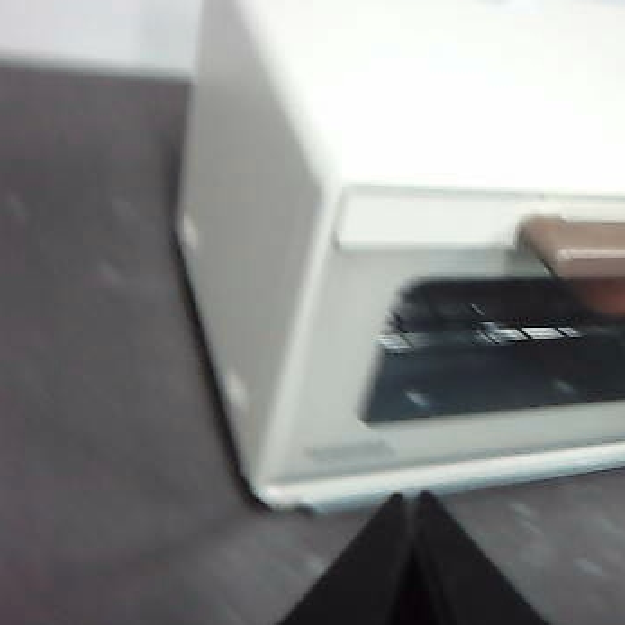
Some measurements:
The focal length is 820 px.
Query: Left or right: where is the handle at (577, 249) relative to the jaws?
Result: right
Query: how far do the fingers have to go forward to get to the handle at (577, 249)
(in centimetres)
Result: 19
